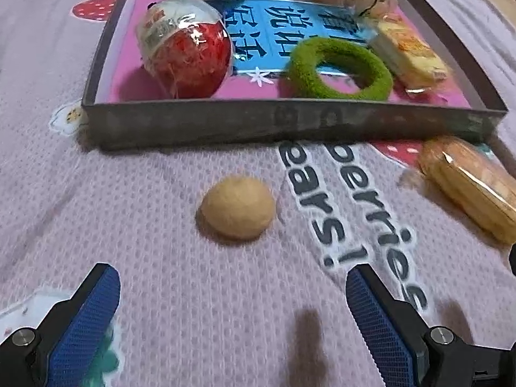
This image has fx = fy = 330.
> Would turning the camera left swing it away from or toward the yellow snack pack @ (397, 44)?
Away from.
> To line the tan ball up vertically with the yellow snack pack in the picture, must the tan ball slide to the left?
No.
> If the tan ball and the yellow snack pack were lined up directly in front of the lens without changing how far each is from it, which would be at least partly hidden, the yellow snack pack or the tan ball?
The yellow snack pack.
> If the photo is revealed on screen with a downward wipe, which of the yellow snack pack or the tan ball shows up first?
The yellow snack pack.
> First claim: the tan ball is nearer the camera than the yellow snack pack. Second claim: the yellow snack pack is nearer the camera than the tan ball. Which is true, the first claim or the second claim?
The first claim.
